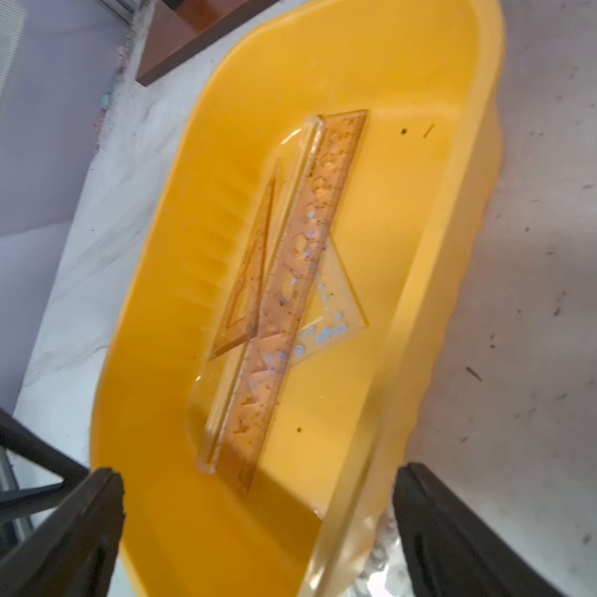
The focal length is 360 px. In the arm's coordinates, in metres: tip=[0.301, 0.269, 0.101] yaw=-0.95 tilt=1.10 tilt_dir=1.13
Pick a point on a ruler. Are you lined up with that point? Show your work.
Ruler: at (312, 209)
Spot straight below the gripper: (371, 478)
Error right in the image ≈ -0.026 m
Error up in the image ≈ 0.135 m
Image right, in the arm's axes = (cos(yaw), sin(yaw)) = (cos(-0.95), sin(-0.95)) = (0.582, -0.813)
Image up, in the arm's axes = (-sin(yaw), cos(yaw)) = (0.813, 0.582)
Move = error right · image right + error up · image up = -0.026 · (0.582, -0.813) + 0.135 · (0.813, 0.582) = (0.095, 0.100) m
Goal = tip + move = (0.301, 0.269) + (0.095, 0.100) = (0.396, 0.369) m
Distance to move = √(0.095² + 0.100²) = 0.138 m
Lined up (within 0.02 m)? 0.138 ≥ 0.02, so no
